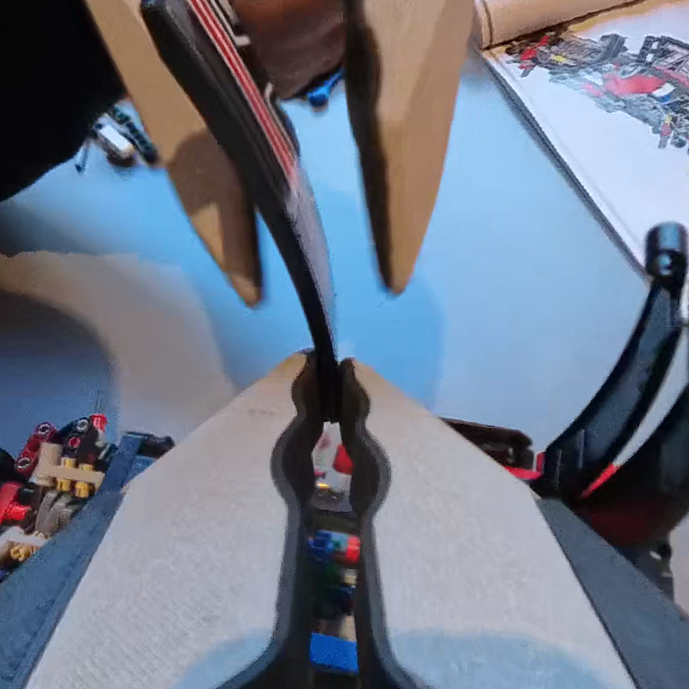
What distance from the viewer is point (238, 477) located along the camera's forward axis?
9.7cm

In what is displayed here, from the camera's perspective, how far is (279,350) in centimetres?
32.2

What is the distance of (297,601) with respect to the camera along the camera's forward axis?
78 mm

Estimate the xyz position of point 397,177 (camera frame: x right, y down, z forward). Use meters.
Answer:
(0.009, -0.026, 0.117)

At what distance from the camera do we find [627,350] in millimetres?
152

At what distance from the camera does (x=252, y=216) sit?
11.7 centimetres

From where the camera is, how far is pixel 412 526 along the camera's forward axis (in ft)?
0.29

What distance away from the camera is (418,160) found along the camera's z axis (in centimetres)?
12.0

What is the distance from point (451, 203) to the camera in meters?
0.38

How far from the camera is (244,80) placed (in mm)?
103
